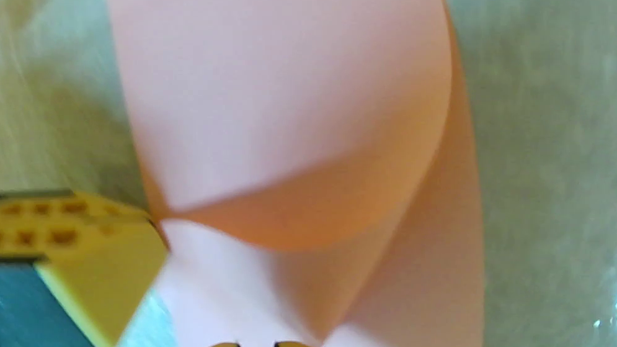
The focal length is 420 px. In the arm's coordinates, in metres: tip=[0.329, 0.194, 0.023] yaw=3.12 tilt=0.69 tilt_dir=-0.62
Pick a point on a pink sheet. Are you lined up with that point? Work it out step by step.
Pink sheet: pixel (288, 54)
Going straight down, the gripper lands at: (298, 313)
Offset right in the picture ≈ -0.002 m
Offset up in the picture ≈ 0.067 m
Picture right, in the arm's axes = (cos(yaw), sin(yaw)) = (cos(3.12), sin(3.12)) = (-1.000, 0.022)
Picture up, in the arm's axes = (-sin(yaw), cos(yaw)) = (-0.022, -1.000)
Move = offset right × picture right + offset up × picture up = -0.002 × (-1.000, 0.022) + 0.067 × (-0.022, -1.000) = (0.001, -0.067) m
New position = tip + move = (0.329, 0.194) + (0.001, -0.067) = (0.330, 0.127) m
Length of the move = √(0.001² + (-0.067)²) = 0.067 m
Lined up (within 0.02 m)? 0.067 ≥ 0.02, so no
